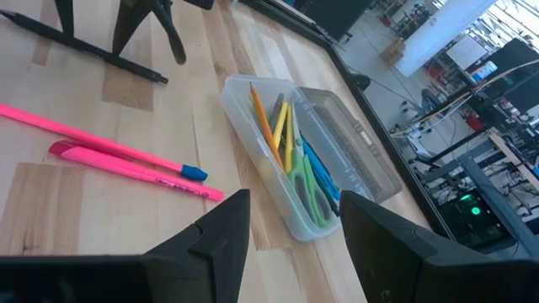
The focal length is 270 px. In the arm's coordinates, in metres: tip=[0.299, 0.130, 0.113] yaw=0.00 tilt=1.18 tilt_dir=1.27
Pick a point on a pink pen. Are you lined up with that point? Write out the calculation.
Pink pen: at (126, 168)
Going straight down, the gripper lands at: (173, 285)
Offset right in the picture ~ -0.058 m
Offset up in the picture ~ 0.076 m
Picture right, in the arm's axes = (cos(yaw), sin(yaw)) = (cos(0.00), sin(0.00)) = (1.000, 0.000)
Picture up, in the arm's axes = (-sin(yaw), cos(yaw)) = (0.000, 1.000)
Move = offset right * picture right + offset up * picture up = -0.058 * (1.000, 0.000) + 0.076 * (0.000, 1.000) = (-0.058, 0.076) m
New position = tip + move = (0.299, 0.130) + (-0.058, 0.076) = (0.241, 0.206) m
Length of the move = sqrt((-0.058)**2 + 0.076**2) = 0.096 m
Lined up (within 0.02 m)? 0.096 >= 0.02, so no
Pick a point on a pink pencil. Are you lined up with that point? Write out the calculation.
Pink pencil: at (93, 138)
Going straight down, the gripper lands at: (173, 285)
Offset right in the picture ~ -0.089 m
Offset up in the picture ~ 0.094 m
Picture right, in the arm's axes = (cos(yaw), sin(yaw)) = (cos(0.00), sin(0.00)) = (1.000, 0.000)
Picture up, in the arm's axes = (-sin(yaw), cos(yaw)) = (0.000, 1.000)
Move = offset right * picture right + offset up * picture up = -0.089 * (1.000, 0.000) + 0.094 * (0.000, 1.000) = (-0.089, 0.094) m
New position = tip + move = (0.299, 0.130) + (-0.089, 0.094) = (0.210, 0.224) m
Length of the move = sqrt((-0.089)**2 + 0.094**2) = 0.129 m
Lined up (within 0.02 m)? 0.129 >= 0.02, so no
